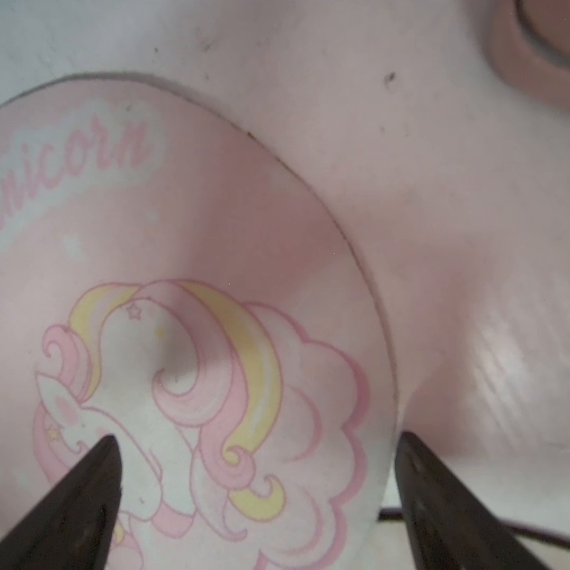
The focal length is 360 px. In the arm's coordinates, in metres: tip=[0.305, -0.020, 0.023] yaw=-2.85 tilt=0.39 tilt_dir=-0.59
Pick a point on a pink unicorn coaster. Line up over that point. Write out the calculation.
Pink unicorn coaster: at (142, 297)
Going straight down, the gripper lands at: (274, 426)
Offset right in the image ~ -0.042 m
Offset up in the image ~ 0.034 m
Image right, in the arm's axes = (cos(yaw), sin(yaw)) = (cos(-2.85), sin(-2.85)) = (-0.958, -0.287)
Image up, in the arm's axes = (-sin(yaw), cos(yaw)) = (0.287, -0.958)
Move = offset right * image right + offset up * image up = -0.042 * (-0.958, -0.287) + 0.034 * (0.287, -0.958) = (0.050, -0.021) m
New position = tip + move = (0.305, -0.020) + (0.050, -0.021) = (0.355, -0.041) m
Distance to move = sqrt(0.050**2 + (-0.021)**2) = 0.054 m
Lined up before the move (within 0.02 m)? 0.054 >= 0.02, so no
